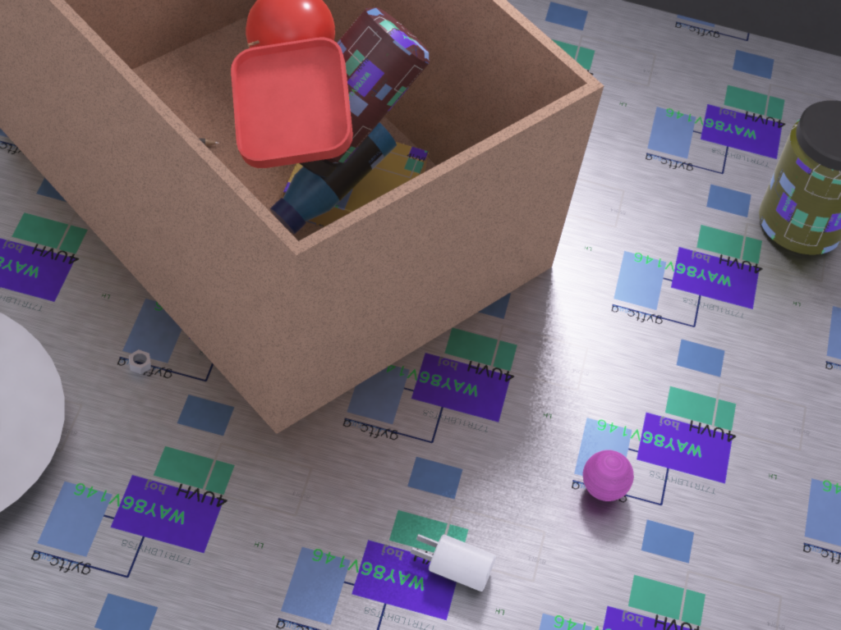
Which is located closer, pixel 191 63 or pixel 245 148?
pixel 245 148

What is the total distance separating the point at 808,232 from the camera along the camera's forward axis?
5.174ft

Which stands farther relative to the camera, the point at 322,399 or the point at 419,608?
the point at 322,399

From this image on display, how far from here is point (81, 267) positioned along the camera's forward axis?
1497mm

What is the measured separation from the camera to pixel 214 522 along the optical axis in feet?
4.472

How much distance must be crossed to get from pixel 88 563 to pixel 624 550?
40.7 centimetres

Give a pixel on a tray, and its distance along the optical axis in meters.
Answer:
[291, 102], 1.410 meters

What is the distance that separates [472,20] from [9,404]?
0.480 meters

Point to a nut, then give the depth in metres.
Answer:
(141,357), 1.444 metres

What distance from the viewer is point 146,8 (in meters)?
1.595

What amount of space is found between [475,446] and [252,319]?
8.40 inches

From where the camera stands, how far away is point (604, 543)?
1.395m

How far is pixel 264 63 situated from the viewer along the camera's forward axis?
4.679ft

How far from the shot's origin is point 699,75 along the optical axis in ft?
5.688

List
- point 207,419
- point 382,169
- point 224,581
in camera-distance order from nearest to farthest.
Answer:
point 224,581, point 207,419, point 382,169

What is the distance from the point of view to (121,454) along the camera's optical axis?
139.0 centimetres

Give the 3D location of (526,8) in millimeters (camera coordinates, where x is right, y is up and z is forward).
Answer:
(104, 299, 1761)

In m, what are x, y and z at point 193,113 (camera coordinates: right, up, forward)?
(-0.203, 0.180, 1.616)

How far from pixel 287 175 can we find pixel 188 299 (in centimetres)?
20.1
